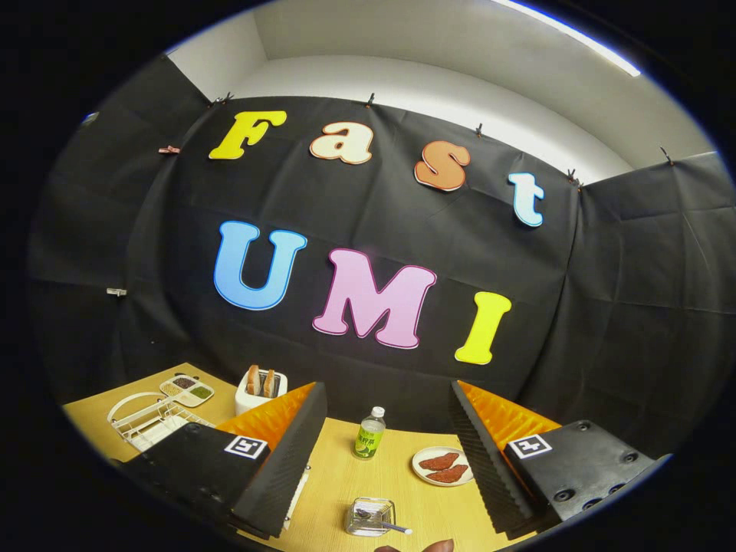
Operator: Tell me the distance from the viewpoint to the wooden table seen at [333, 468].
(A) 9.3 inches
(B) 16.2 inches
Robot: B
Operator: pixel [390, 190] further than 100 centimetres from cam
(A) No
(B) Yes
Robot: A
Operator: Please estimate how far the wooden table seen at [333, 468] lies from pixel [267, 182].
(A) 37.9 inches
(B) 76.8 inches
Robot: A
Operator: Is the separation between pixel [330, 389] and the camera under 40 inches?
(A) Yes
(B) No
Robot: A
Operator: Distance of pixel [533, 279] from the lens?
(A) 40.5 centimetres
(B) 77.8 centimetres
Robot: B
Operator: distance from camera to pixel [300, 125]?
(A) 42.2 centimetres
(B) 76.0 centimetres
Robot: B
